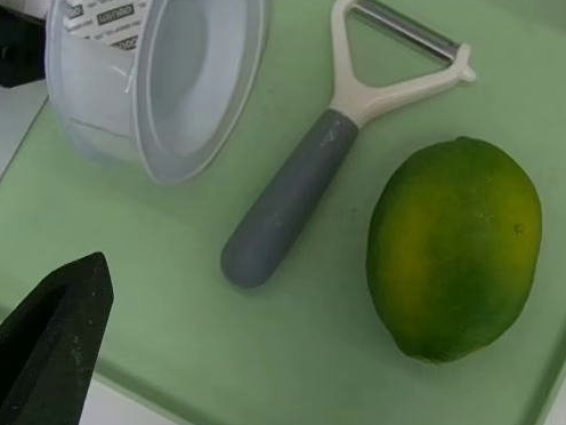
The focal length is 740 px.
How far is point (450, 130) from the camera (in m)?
0.326
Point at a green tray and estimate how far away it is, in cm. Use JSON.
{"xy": [272, 366], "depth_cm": 32.2}
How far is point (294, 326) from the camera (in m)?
0.323
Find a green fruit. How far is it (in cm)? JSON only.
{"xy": [454, 217], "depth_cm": 25.5}
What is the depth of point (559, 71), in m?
0.323
